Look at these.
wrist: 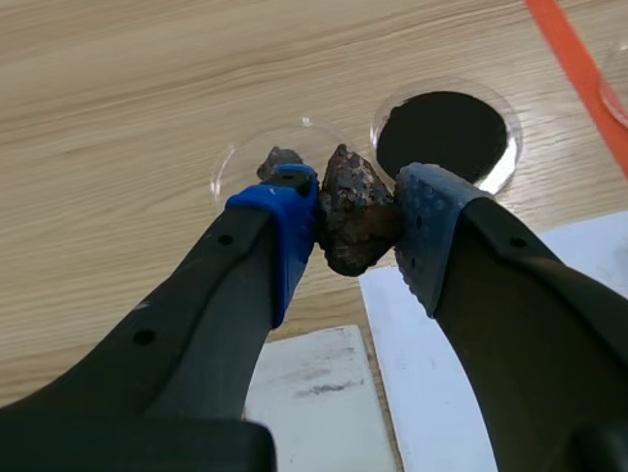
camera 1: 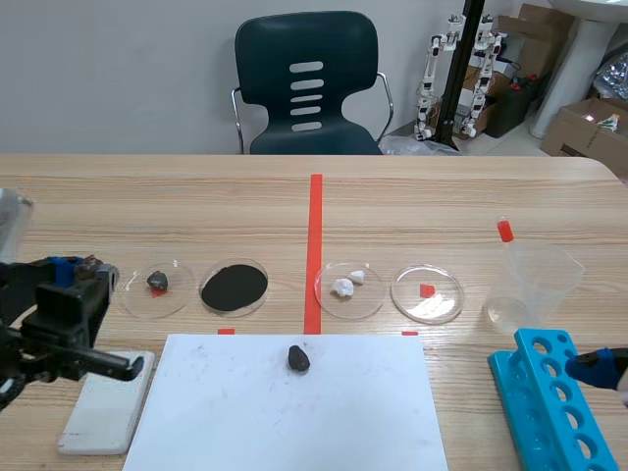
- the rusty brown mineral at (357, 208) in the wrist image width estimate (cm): 2.3
